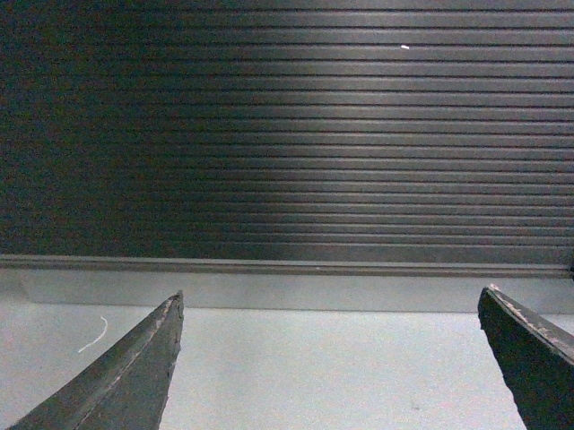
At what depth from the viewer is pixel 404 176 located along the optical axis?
63.5cm

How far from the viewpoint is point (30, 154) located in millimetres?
641

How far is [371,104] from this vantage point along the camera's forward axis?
579 mm

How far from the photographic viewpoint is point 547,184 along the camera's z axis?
631 mm

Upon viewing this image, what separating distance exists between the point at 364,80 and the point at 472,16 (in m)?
0.169

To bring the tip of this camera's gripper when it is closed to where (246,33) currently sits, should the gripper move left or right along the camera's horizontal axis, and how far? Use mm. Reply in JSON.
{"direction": "left", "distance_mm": 81}

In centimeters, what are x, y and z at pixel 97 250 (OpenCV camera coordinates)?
(-38.9, 5.6, 70.9)

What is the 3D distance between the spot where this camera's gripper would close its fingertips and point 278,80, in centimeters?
52.8

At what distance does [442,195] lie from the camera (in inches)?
25.61

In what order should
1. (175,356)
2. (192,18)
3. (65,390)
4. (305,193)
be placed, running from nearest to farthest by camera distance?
1. (65,390)
2. (175,356)
3. (192,18)
4. (305,193)

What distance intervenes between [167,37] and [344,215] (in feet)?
1.367

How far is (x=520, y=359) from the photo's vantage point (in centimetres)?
7.8

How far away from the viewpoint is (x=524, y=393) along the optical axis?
0.078 m

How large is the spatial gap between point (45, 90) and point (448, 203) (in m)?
0.713

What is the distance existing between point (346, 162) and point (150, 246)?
1.393ft

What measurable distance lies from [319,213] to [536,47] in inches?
16.60

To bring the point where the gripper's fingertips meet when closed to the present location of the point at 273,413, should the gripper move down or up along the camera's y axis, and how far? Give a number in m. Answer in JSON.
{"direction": "down", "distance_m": 0.317}

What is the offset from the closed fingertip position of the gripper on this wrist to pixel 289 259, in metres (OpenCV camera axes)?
(-0.019, 0.053, 0.629)

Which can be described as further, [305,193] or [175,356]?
[305,193]

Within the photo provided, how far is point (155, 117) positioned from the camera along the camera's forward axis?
1.964ft

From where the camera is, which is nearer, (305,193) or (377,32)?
(377,32)

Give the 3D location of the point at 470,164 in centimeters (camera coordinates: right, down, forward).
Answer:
(30.4, -10.0, 62.0)

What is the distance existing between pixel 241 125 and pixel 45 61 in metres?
0.316

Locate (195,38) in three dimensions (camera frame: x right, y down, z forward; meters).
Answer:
(-0.149, -0.279, 0.541)

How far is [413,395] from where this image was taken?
0.653 metres

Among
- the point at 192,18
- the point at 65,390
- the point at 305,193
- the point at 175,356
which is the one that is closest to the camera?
the point at 65,390
